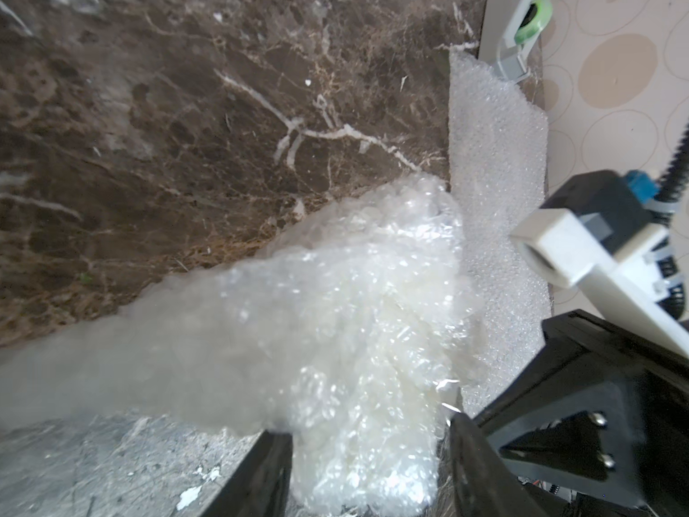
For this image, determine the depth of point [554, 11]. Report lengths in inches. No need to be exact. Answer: 21 in, roughly.
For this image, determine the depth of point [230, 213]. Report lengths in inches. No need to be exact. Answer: 6 in, roughly.
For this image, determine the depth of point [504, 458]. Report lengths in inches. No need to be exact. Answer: 6 in, roughly.
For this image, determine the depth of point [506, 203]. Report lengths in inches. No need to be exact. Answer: 15 in, roughly.
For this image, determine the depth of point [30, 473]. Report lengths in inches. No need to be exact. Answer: 5 in, roughly.
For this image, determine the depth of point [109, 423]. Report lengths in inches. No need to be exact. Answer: 5 in, roughly.
